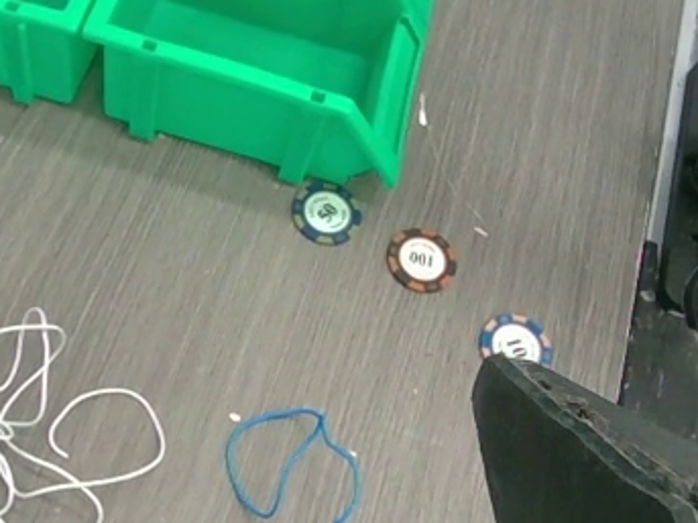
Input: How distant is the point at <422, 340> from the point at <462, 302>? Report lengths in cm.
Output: 3.6cm
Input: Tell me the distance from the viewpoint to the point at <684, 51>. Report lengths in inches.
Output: 25.3in
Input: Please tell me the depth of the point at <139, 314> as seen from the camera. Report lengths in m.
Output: 0.453m
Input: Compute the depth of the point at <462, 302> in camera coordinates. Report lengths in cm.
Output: 50.4cm
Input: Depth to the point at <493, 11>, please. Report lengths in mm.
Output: 621mm
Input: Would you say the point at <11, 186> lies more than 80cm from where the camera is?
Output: nope
